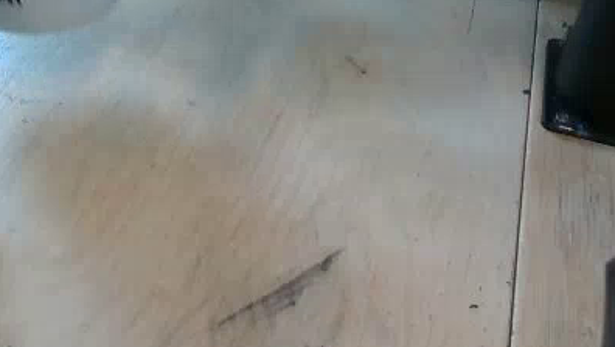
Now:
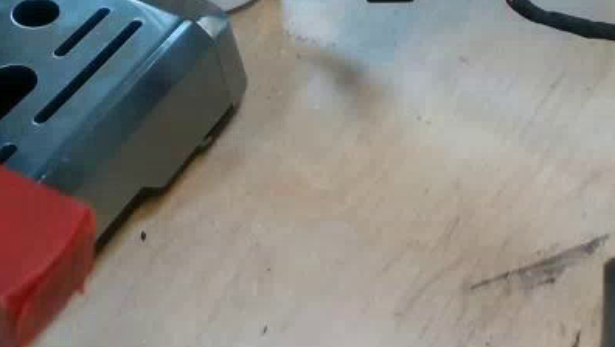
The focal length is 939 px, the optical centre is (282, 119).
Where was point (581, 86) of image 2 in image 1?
[303, 113]
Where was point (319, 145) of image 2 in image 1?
[53, 208]
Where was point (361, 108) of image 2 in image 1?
[95, 162]
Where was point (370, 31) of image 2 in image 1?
[96, 86]
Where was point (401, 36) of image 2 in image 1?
[128, 87]
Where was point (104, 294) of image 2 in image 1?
out of view
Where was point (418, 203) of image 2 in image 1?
[159, 250]
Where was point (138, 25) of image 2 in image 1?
out of view
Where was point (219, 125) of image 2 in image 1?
out of view
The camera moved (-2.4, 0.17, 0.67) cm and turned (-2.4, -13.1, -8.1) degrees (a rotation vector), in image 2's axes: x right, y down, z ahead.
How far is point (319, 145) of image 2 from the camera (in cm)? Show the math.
Match in image 1: (53, 208)
Lens distortion: small
With the camera's turn undone = (53, 208) rotated by (2.4, 13.1, 8.1) degrees = (265, 149)
Parallax in x = 265 - 319 = -54 px
Pixels from centre = 265 - 282 = -17 px
Depth = (focal length * move right - pixels from centre * move ahead) / parallax = (939 * (-2.4) - (-17) * 0.67) / (-54) = (-2253.6 - (-11.39)) / (-54) = -2242.21 / (-54) = 41.5 cm
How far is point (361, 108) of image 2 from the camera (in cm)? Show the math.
Match in image 1: (95, 162)
Lens distortion: small
With the camera's turn undone = (95, 162) rotated by (2.4, 13.1, 8.1) degrees = (310, 111)
Parallax in x = 310 - 361 = -51 px
Pixels from centre = 310 - 282 = 28 px
Depth = (focal length * move right - pixels from centre * move ahead) / parallax = (939 * (-2.4) - 28 * 0.67) / (-51) = (-2253.6 - 18.76) / (-51) = -2272.36 / (-51) = 44.6 cm
